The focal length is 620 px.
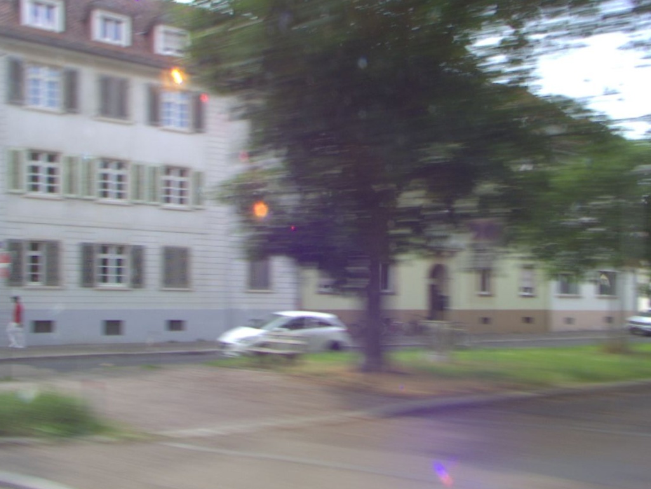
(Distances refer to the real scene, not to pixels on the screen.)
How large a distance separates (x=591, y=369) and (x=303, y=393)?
7107mm

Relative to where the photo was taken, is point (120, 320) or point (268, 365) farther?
point (120, 320)

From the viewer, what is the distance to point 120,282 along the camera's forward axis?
25760 mm

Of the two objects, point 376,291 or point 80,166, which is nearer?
point 376,291

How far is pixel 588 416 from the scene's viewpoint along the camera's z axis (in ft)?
28.0

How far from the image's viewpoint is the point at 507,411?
9143mm

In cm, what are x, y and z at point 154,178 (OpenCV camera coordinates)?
(-708, -262, 2644)

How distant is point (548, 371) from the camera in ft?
43.8

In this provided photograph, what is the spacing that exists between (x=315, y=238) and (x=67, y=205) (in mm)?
16166

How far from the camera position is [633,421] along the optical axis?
324 inches

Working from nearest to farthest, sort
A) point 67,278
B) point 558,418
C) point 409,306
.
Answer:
point 558,418
point 67,278
point 409,306

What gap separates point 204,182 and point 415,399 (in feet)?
63.5

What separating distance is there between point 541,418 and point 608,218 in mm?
11417

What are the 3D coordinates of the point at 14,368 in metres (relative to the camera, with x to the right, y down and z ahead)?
(-8.03, 3.09, 16.14)

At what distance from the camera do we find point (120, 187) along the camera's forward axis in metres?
30.6

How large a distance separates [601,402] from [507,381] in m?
2.20

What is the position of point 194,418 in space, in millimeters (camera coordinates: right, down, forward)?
(-1886, 2388, 8798)

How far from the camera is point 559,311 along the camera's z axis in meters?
38.6

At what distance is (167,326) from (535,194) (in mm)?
17285

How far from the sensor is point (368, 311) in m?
12.2

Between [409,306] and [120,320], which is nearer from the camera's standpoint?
[120,320]

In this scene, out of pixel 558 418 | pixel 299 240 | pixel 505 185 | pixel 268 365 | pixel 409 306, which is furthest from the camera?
pixel 409 306

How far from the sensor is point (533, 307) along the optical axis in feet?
123
